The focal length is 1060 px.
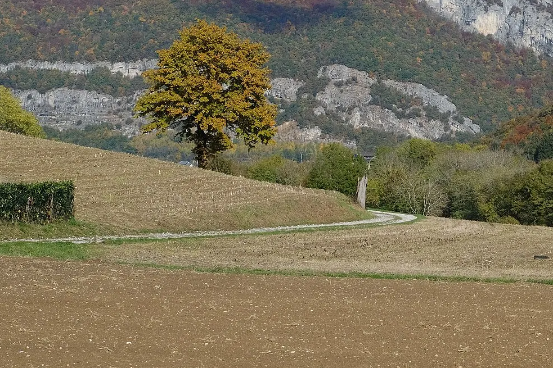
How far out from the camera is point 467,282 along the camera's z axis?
1078 inches

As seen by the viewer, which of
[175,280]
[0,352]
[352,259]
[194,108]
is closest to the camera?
[0,352]

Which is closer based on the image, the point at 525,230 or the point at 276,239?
the point at 276,239

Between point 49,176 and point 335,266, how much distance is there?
22169mm

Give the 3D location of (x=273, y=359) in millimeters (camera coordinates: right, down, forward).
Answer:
(-39, 2528, 15308)

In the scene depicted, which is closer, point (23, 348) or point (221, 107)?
point (23, 348)

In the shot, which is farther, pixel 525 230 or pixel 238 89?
pixel 238 89

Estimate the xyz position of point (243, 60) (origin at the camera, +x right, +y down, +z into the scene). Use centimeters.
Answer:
(-217, -805, 6882)

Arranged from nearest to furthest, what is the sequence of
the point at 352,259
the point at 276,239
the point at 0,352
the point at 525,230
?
the point at 0,352, the point at 352,259, the point at 276,239, the point at 525,230

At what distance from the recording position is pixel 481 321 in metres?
19.5

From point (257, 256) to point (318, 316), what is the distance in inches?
571

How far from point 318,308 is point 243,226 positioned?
2630cm

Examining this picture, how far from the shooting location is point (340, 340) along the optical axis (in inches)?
674

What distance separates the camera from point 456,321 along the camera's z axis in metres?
19.3

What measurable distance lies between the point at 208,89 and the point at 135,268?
40690 millimetres

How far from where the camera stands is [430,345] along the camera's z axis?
1673 centimetres

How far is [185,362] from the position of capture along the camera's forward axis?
1495 centimetres

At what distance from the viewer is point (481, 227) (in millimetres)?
54749

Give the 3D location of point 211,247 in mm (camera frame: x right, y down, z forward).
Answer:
(-2226, 2184, 36545)

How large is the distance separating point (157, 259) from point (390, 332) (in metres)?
13.7

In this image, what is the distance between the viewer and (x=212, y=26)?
69.9 metres

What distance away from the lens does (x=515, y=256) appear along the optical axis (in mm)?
37705

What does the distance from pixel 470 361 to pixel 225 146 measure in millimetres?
54712
